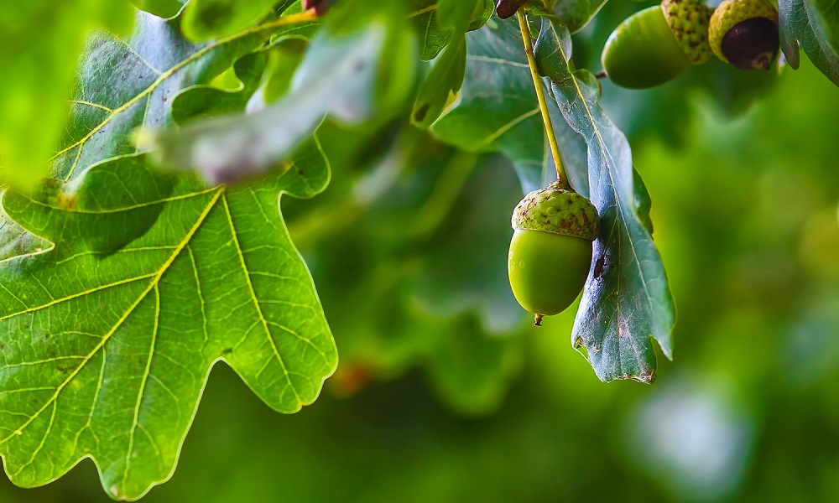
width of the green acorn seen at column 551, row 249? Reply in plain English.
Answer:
Around 0.6 inches across.
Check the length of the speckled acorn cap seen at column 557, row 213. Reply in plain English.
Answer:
About 0.7 inches, I think.
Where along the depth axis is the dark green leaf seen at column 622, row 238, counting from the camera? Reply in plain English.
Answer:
Estimated at 10.0 inches.
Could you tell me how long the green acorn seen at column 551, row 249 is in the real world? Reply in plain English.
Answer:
Maybe 1.1 inches.
